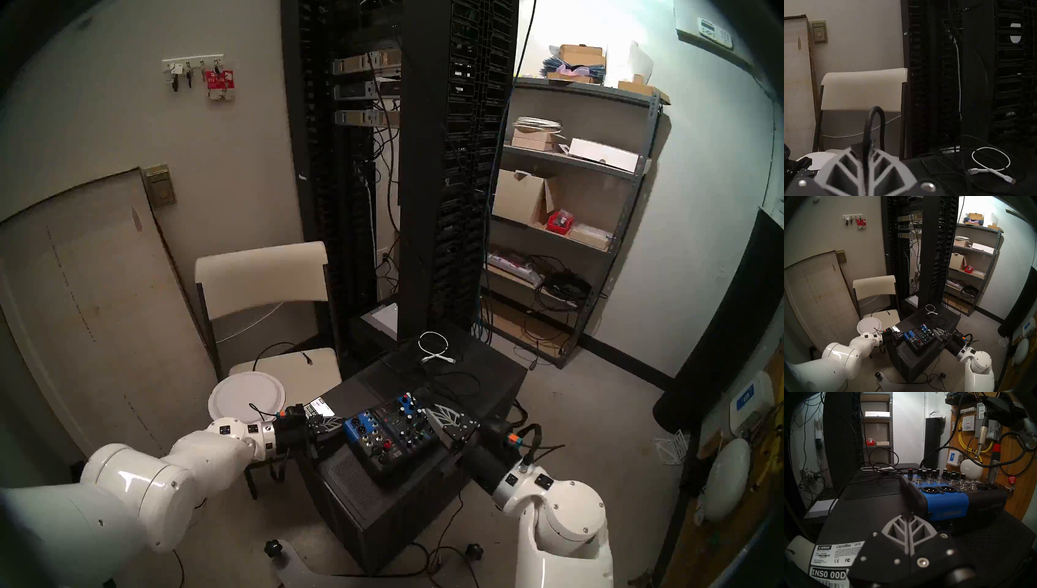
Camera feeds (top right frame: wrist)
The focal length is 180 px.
Depth comparison of point (795, 31) and point (957, 170): the farther is point (795, 31).
Straight-line distance, point (957, 170) to point (814, 14): 1115 mm.
Point (979, 25) lies at roughly 521 mm from the camera.
Measured from the camera, point (914, 152) is 1250 mm away.
Comparing how far point (814, 14) and point (996, 26) are from the camera, the farther is point (814, 14).
The distance from the camera to point (973, 23) is 545 mm.
Point (979, 25) and point (795, 31) are 939 mm apart.
